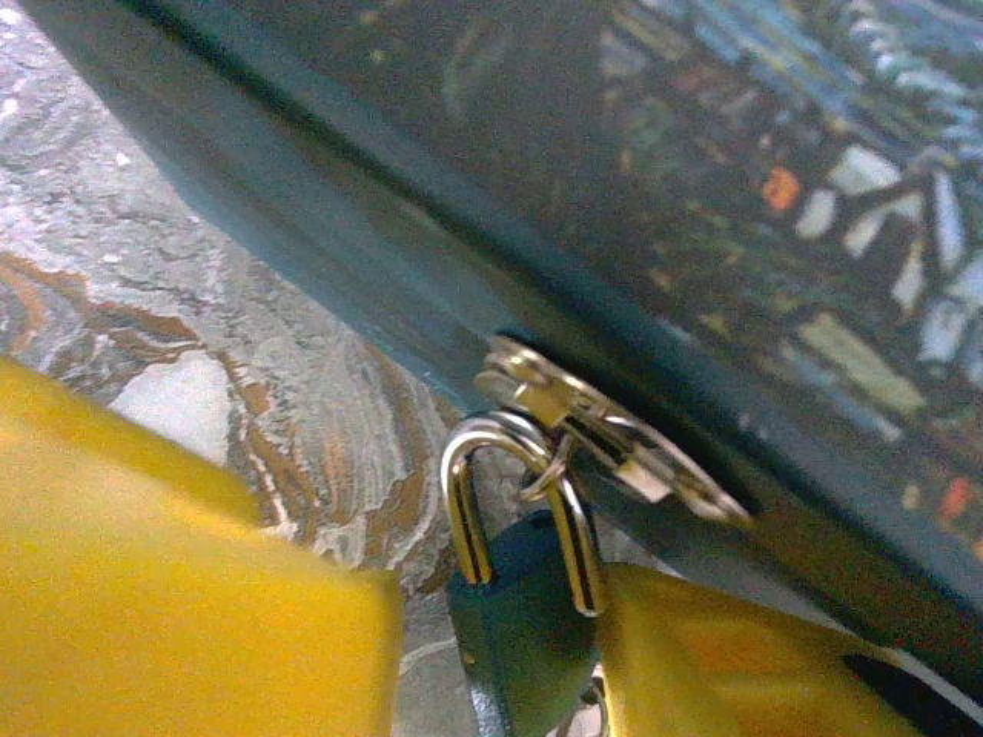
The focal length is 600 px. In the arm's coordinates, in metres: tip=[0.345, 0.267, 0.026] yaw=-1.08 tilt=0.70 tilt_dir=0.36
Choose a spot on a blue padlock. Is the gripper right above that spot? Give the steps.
Blue padlock: pixel (513, 613)
Where the gripper would land: (500, 596)
Error right in the picture ≈ 0.000 m
Error up in the picture ≈ -0.001 m
Picture right, in the arm's axes = (cos(yaw), sin(yaw)) = (cos(-1.08), sin(-1.08)) = (0.471, -0.882)
Picture up, in the arm's axes = (-sin(yaw), cos(yaw)) = (0.882, 0.471)
Move = error right × picture right + error up × picture up = 0.000 × (0.471, -0.882) + (-0.001) × (0.882, 0.471) = (-0.001, 0.000) m
Target = tip + move = (0.345, 0.267) + (-0.001, 0.000) = (0.344, 0.267) m
Distance to move = √((-0.001)² + 0.000²) = 0.001 m
Lined up (within 0.02 m)? 0.001 < 0.02, so yes
